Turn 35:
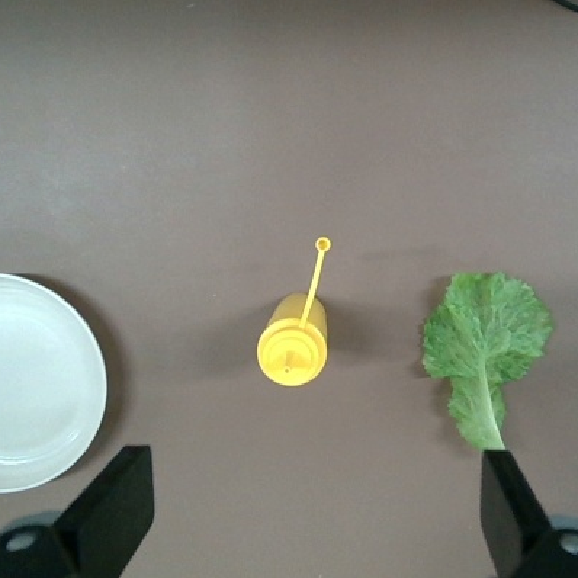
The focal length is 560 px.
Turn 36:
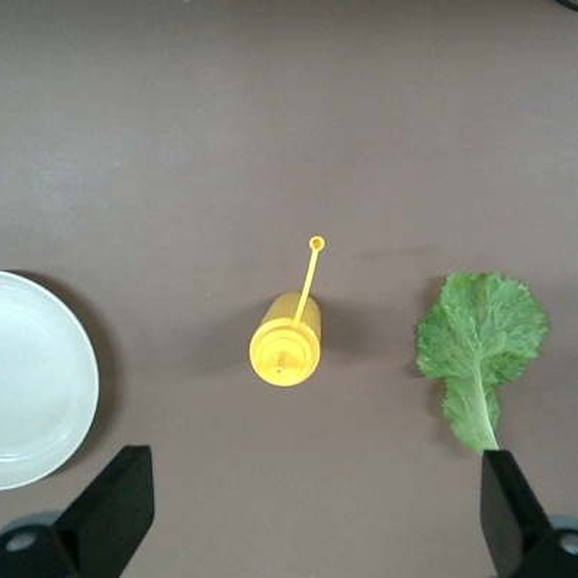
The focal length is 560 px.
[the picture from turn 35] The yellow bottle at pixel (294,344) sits 21.2 centimetres from the gripper's fingertips.
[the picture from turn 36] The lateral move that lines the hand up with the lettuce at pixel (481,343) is 12.4 centimetres right.
